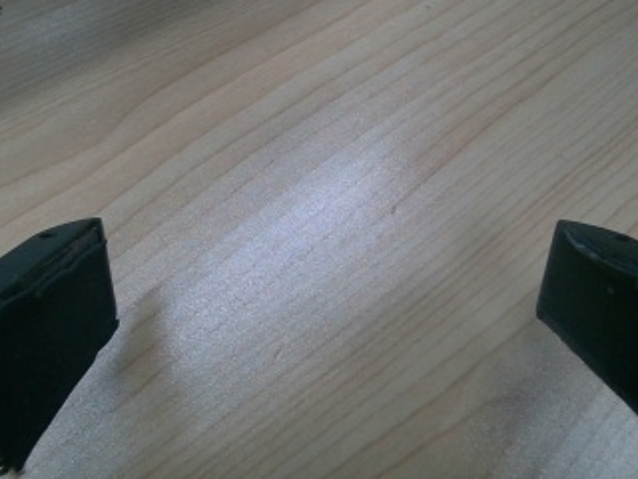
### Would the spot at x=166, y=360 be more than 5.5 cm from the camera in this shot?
yep

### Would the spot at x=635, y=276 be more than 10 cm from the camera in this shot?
nope

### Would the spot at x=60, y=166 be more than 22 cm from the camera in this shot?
nope

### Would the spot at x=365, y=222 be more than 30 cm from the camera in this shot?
nope

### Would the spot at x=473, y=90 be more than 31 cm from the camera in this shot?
nope

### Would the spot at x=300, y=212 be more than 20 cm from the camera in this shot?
nope

